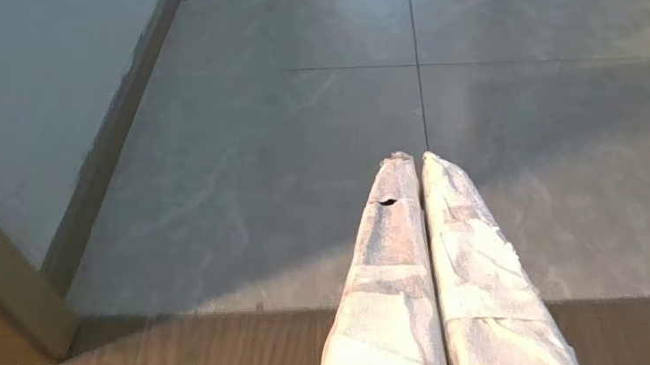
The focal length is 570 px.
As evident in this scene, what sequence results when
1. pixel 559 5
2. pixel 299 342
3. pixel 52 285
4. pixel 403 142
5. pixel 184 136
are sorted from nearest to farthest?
pixel 299 342, pixel 52 285, pixel 403 142, pixel 184 136, pixel 559 5

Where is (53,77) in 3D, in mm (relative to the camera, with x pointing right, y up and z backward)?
(-444, 172, -974)

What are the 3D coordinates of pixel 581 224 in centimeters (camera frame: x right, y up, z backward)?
(44.2, -7.3, -95.2)

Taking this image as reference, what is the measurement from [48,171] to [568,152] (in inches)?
36.16

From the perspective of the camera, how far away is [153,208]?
106.0 cm

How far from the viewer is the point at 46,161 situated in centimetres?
93.9

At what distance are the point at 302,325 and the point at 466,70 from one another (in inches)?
28.09

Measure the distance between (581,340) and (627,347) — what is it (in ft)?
0.218

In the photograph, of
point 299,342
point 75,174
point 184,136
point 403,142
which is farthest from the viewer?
point 184,136

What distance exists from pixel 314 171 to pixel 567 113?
53.6cm

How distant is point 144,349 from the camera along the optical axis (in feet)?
2.838

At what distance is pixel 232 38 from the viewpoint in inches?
56.31

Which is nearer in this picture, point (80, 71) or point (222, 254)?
point (222, 254)

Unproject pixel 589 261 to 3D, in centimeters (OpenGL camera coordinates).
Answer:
(43.3, -13.0, -90.1)

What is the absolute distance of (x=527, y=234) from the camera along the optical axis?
3.109ft

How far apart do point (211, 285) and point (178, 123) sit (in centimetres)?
42.6

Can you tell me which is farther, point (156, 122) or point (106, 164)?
point (156, 122)

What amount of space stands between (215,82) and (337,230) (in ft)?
1.702

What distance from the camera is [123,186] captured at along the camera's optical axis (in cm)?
110.2

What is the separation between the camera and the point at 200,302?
91.1 cm

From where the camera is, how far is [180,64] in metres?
1.368

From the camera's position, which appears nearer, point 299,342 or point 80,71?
point 299,342

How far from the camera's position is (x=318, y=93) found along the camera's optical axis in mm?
1257
